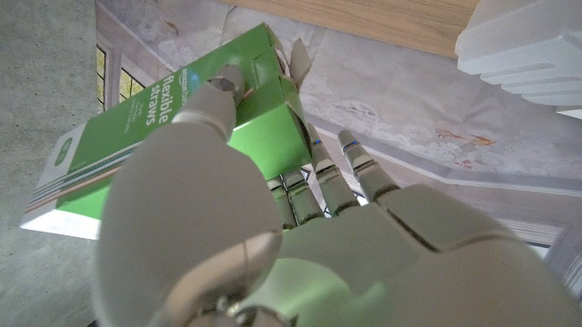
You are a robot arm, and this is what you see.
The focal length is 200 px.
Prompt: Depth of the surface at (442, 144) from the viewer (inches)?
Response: approximately 16.8 inches

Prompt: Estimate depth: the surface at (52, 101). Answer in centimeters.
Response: approximately 67.0 centimeters

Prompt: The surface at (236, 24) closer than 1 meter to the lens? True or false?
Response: true

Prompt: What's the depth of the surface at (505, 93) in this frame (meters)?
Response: approximately 0.395 meters

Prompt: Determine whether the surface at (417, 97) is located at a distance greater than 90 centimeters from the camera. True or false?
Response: false

